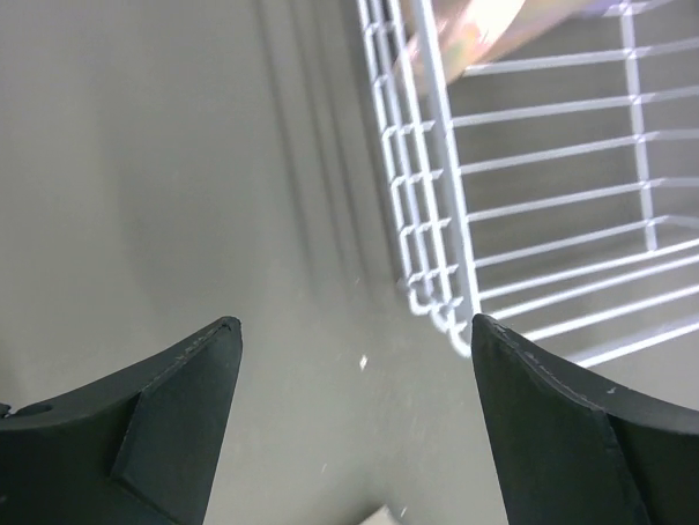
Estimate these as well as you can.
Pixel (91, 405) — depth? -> 3.0 inches
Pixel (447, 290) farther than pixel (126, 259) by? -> 2.2 inches
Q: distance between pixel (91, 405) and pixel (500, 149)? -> 11.5 inches
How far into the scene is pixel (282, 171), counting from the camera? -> 10.5 inches
